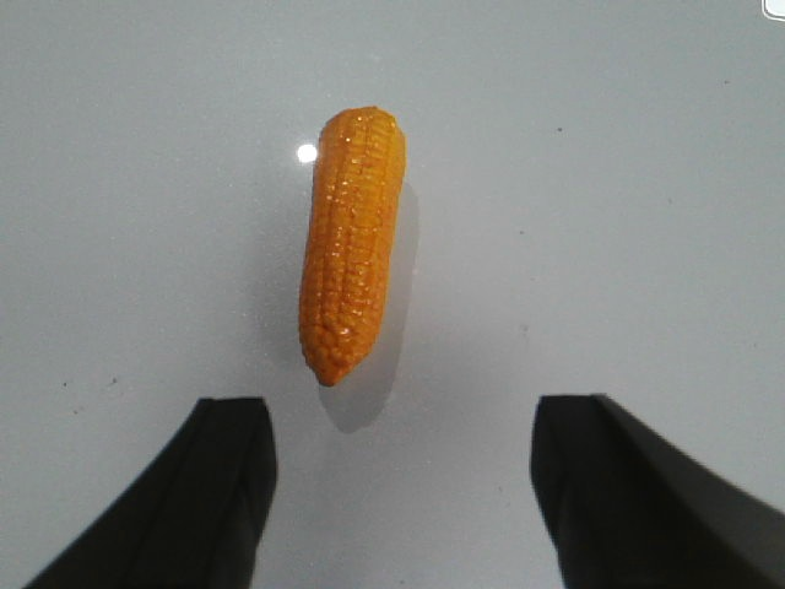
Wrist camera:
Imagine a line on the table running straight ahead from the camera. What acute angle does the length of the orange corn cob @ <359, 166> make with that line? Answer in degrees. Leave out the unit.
9
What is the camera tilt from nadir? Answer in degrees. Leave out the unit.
19
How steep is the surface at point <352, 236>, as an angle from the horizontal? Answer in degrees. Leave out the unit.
8
